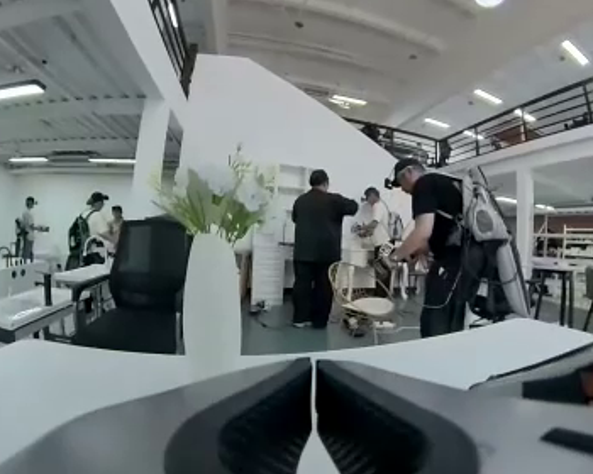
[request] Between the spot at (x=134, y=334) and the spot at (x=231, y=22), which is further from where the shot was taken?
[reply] The spot at (x=231, y=22).
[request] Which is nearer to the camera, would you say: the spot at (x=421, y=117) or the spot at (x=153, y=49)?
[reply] The spot at (x=153, y=49).
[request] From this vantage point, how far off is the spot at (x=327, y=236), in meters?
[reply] About 2.6 m.
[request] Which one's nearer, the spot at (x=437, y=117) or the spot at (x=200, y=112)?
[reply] The spot at (x=200, y=112).
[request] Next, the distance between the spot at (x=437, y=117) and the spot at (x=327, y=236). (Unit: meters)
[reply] About 8.8 m.
